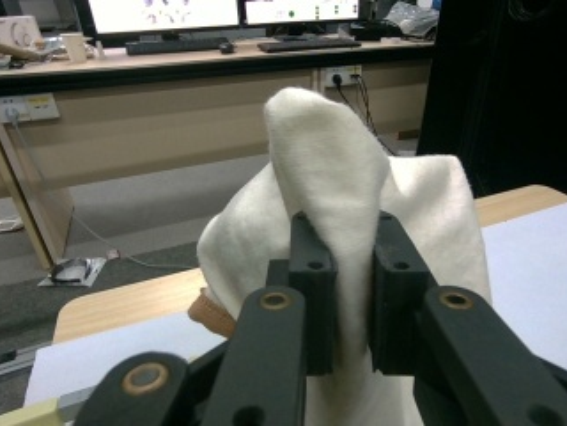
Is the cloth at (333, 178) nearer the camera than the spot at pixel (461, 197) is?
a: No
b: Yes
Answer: b
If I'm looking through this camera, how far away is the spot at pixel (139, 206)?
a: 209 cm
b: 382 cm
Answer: a
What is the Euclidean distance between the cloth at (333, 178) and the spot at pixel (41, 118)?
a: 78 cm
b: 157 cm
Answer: b
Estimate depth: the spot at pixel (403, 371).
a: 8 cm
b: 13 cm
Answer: a
